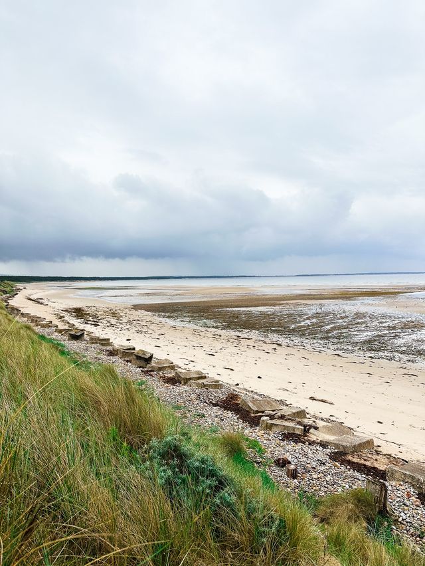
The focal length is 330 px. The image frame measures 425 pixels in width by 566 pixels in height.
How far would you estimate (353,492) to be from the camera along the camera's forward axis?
3.87m

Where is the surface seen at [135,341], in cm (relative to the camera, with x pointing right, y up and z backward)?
(-392, -298, -1661)

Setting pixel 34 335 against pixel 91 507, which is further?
pixel 34 335

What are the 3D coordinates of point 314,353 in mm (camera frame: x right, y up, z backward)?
(4403, -3055, -14148)

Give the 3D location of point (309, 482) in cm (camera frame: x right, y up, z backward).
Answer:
(128, -265, -436)

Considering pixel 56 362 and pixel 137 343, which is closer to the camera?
pixel 56 362

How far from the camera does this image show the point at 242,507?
2.49 meters

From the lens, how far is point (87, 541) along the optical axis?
1.95m

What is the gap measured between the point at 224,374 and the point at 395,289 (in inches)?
2376

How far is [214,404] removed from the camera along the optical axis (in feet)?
24.3

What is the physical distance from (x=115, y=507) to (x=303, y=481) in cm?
316

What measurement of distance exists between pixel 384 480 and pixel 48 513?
439 cm

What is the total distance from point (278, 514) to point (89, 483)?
147 cm

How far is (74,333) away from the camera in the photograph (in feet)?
49.7

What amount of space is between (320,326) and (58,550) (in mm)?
20497

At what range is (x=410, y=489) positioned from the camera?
4215mm

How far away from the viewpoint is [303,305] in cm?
3362

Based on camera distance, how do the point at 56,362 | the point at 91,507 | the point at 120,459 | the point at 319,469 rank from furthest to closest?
the point at 56,362 → the point at 319,469 → the point at 120,459 → the point at 91,507

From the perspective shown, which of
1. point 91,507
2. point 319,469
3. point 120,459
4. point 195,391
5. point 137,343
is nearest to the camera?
point 91,507

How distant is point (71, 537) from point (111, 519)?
22.1 inches

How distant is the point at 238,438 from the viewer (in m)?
5.08

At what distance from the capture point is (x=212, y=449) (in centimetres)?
389

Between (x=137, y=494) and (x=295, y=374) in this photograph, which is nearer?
(x=137, y=494)
